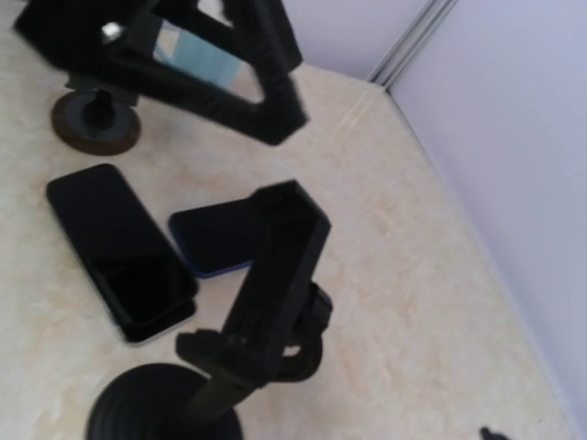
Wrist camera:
Operator: How far are point x=439, y=419 and point x=550, y=143 from each other (meters)?
Robot: About 0.421 metres apart.
Operator: the depth at point x=439, y=419 (meters)?
Robot: The depth is 0.439 metres.
Operator: What is the distance between point x=206, y=175 and point x=297, y=63, measured point to point (meters)?
Robot: It's about 0.276 metres.
Operator: Guess how far point x=297, y=63 is from the lens. I need it in meters.
Robot: Estimated at 0.231 metres.
Operator: Distance from camera to point x=550, y=143: does it exceed 1 metre?
Robot: No
Operator: Between point x=336, y=367 and point x=475, y=34, which is further from where the shot was taken?
Robot: Point x=475, y=34.
